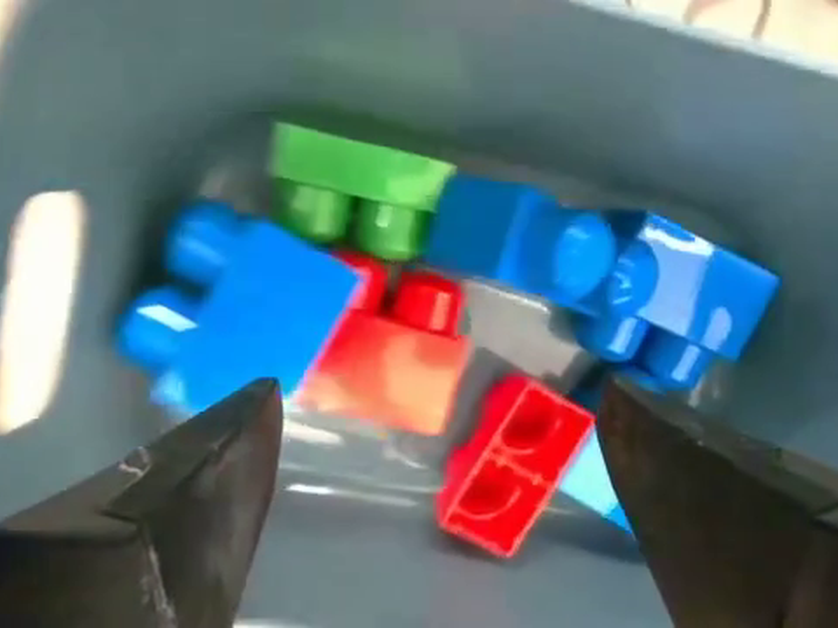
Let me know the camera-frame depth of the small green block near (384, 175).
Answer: 20.1 centimetres
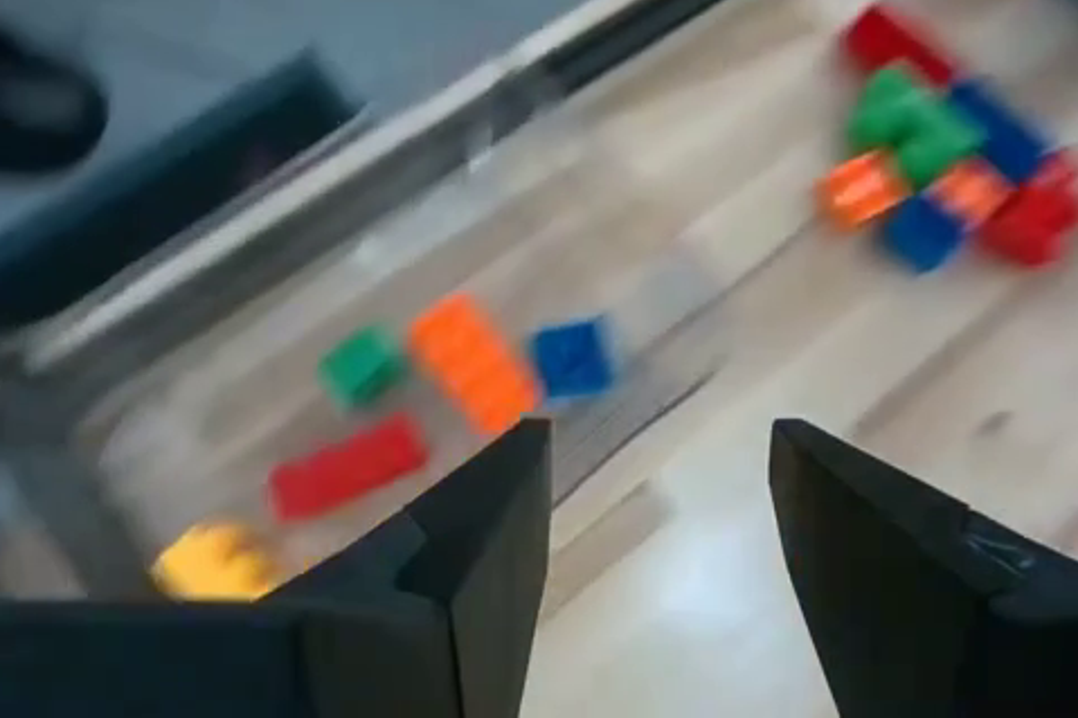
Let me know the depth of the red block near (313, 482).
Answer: 30.3 centimetres
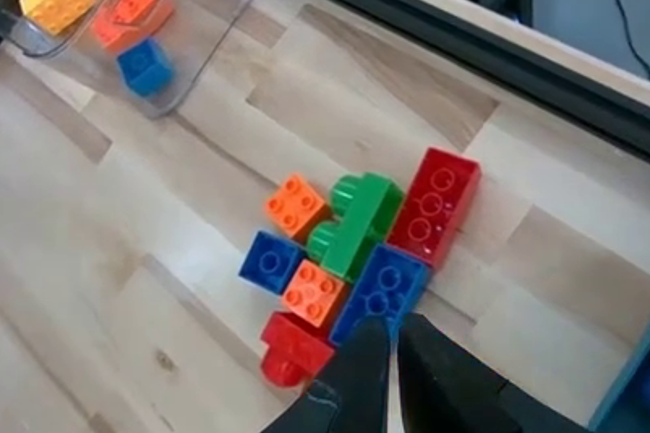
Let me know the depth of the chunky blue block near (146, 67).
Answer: 40.0 centimetres
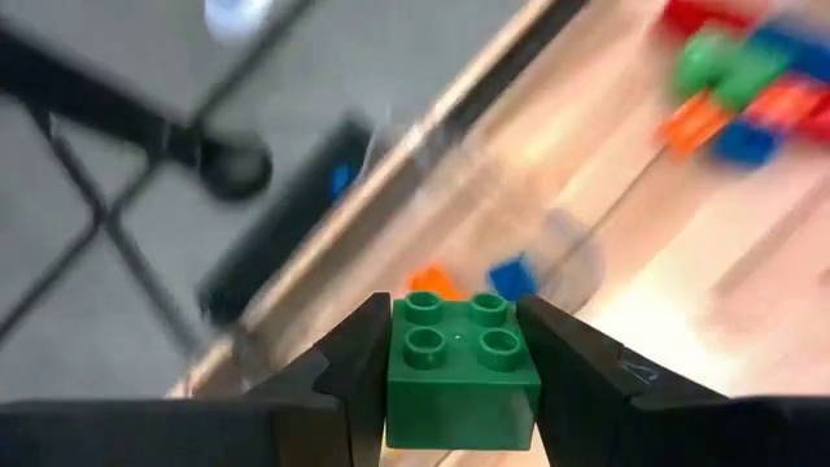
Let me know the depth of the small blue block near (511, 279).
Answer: 32.0 centimetres
